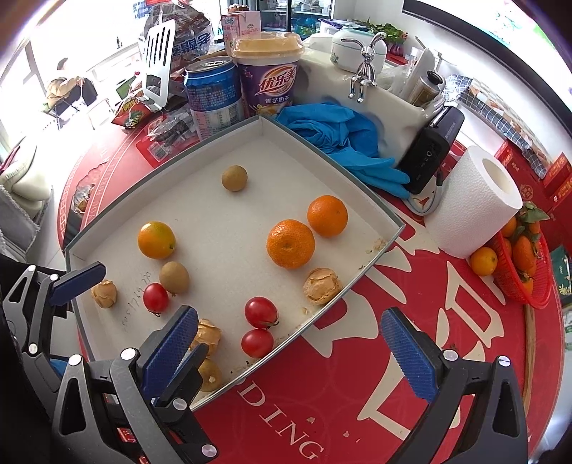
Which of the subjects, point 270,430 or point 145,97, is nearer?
point 270,430

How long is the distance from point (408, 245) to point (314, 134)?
6.05 inches

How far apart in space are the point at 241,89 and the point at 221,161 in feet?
0.307

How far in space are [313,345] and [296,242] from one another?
0.082m

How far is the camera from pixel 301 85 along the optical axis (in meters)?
0.226

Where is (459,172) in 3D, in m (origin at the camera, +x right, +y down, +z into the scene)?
(0.156, -0.065, 0.149)

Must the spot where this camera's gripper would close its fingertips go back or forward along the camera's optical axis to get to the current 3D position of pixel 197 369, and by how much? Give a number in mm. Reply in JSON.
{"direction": "back", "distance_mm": 28}

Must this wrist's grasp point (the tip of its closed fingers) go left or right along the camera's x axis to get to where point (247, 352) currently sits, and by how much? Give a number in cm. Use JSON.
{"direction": "left", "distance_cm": 3.0}

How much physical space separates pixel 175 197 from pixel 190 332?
0.565ft

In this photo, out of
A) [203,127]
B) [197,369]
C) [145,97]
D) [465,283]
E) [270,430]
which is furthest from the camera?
[145,97]

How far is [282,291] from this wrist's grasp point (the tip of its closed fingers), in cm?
4.8

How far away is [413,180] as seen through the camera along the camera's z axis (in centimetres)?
21.1

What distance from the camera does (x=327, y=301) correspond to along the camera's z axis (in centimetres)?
16.2

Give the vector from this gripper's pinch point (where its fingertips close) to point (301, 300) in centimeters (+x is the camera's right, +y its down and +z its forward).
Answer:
(1.0, 0.9, 4.5)

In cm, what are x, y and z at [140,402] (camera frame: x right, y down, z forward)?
(-4.3, 4.6, 4.1)

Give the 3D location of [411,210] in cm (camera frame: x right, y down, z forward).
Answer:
(13.9, -3.8, 21.9)

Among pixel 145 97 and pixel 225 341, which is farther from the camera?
pixel 145 97

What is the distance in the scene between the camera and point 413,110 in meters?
0.158

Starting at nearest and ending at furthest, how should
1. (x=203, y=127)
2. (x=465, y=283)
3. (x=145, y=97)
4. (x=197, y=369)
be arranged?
(x=197, y=369) → (x=465, y=283) → (x=203, y=127) → (x=145, y=97)

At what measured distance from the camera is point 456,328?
16.1 centimetres

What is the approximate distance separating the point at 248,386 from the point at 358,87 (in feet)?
0.955

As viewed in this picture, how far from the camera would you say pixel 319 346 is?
0.524ft

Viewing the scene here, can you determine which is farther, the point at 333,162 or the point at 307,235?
the point at 333,162

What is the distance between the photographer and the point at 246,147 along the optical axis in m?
0.248

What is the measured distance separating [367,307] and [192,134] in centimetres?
30.1

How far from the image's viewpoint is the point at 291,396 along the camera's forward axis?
141 millimetres

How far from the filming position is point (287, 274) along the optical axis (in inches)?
7.21
